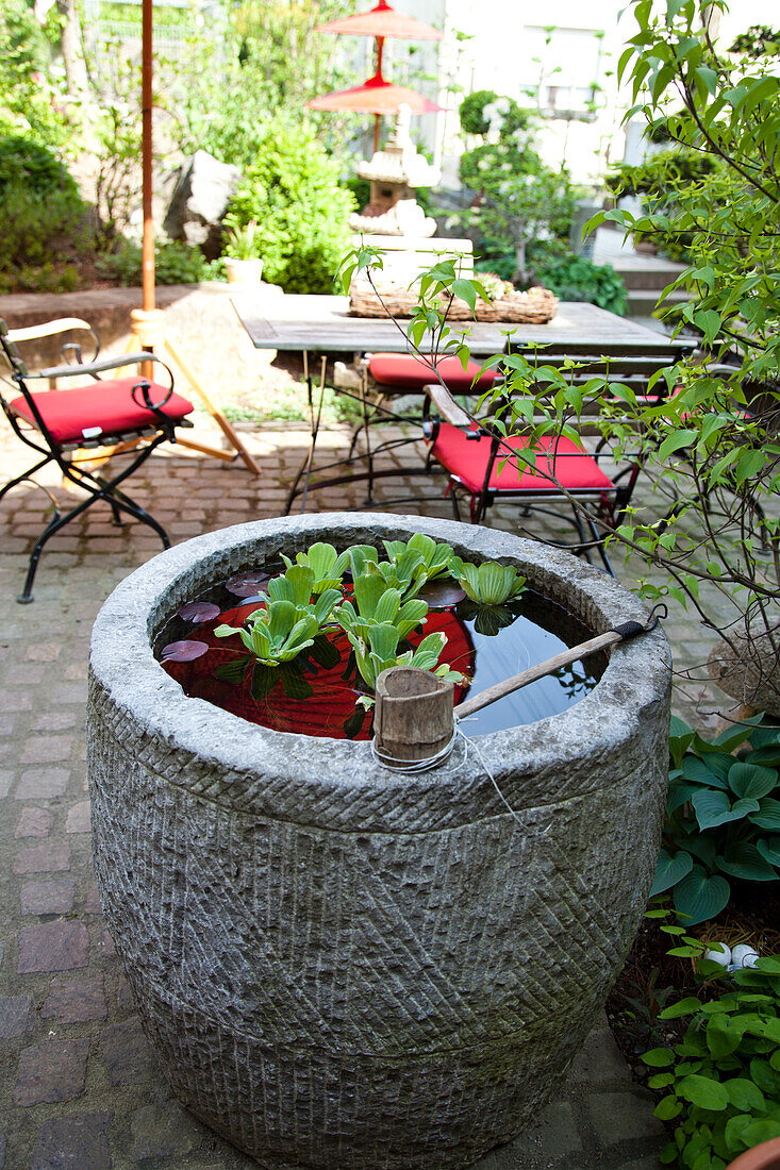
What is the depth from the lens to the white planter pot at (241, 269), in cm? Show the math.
Edges: (224, 262), (263, 262)
Real size across the view ≈ 31.1 cm
Size in the image = 263 - 224 = 39 px
Focal length ≈ 880 px
Distance = focal length * real size / size in the image = 880 * 31.1 / 39 = 701.7 cm
